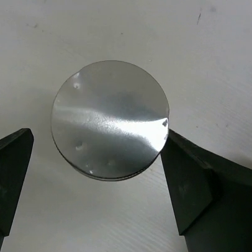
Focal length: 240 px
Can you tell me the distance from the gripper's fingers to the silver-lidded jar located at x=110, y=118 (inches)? 1.3in
